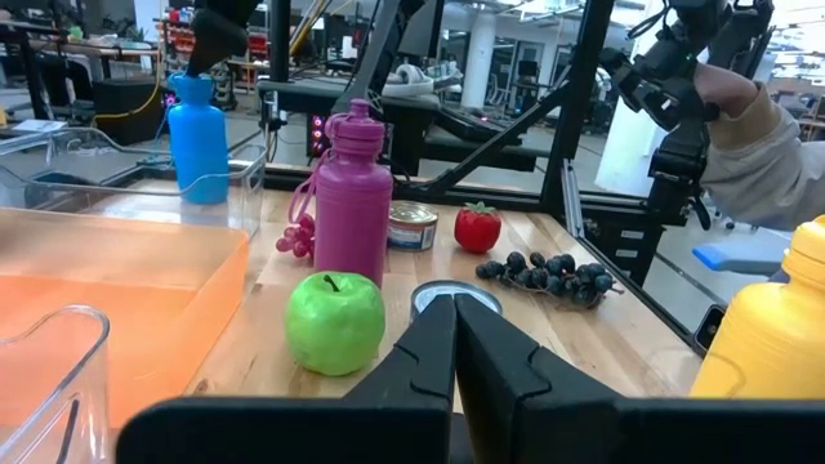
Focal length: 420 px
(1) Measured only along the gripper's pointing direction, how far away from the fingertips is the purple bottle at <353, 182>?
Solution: I'd say 11.0 in.
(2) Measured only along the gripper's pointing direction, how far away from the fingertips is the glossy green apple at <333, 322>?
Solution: I'd say 6.4 in.
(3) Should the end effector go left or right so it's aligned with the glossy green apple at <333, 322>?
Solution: Left for the glossy green apple at <333, 322>.
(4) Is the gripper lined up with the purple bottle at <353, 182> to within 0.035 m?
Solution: Nope.
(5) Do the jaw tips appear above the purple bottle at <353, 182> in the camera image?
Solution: Nope.
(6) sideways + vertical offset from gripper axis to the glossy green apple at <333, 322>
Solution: Move 2.7 in left and 4.1 in down.
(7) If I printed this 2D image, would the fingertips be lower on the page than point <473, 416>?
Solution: Nope.
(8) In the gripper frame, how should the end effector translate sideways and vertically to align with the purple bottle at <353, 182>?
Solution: Move 2.7 in left and 1.2 in down.
